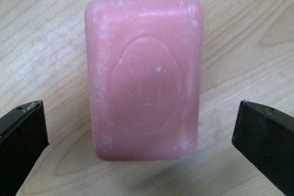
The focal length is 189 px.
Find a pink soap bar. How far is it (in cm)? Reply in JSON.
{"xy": [144, 80], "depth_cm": 8.3}
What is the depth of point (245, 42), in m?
0.108
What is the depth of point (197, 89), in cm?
8.5
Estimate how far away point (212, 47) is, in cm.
10.9
